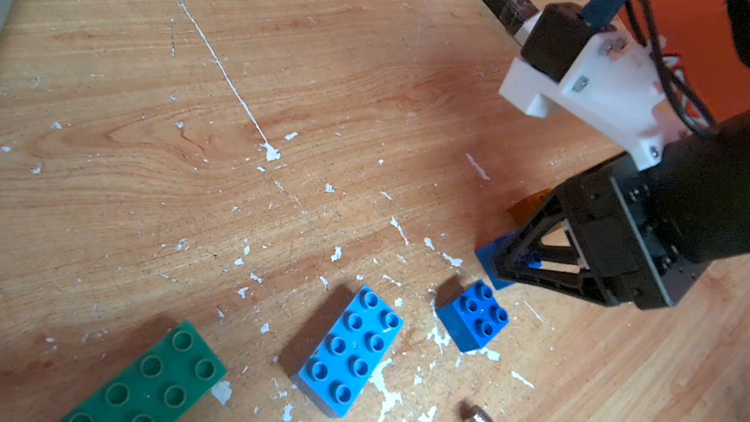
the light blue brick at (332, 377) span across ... 3.0 cm.
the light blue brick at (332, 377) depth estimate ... 19.5 cm.
